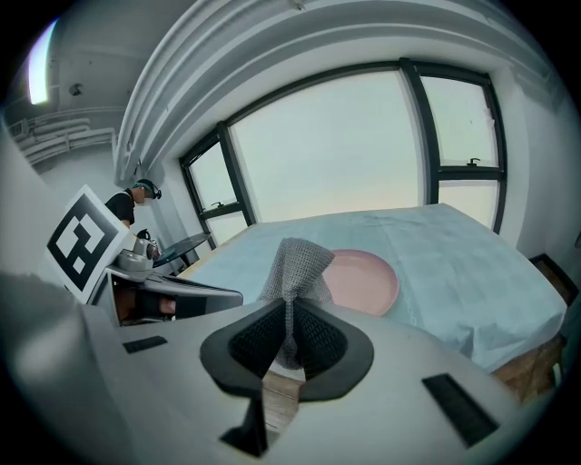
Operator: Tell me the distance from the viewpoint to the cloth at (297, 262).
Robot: Maybe 4.2 inches.
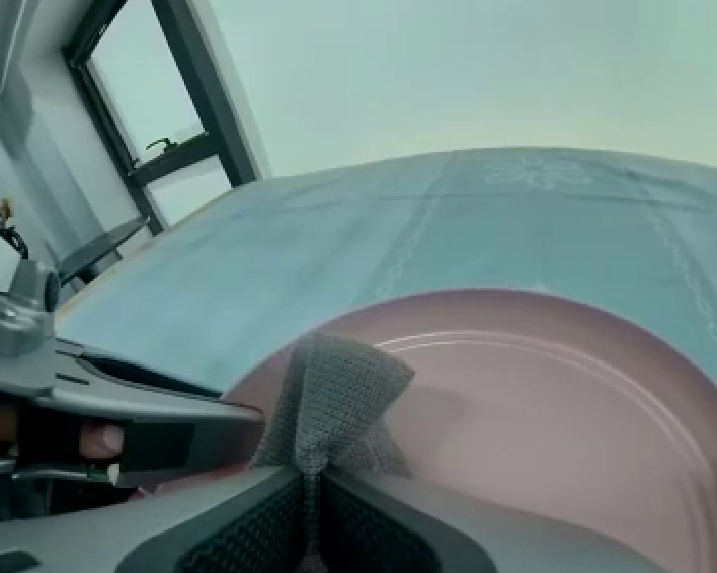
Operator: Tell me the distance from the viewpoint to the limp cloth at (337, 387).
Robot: Maybe 4.1 inches.
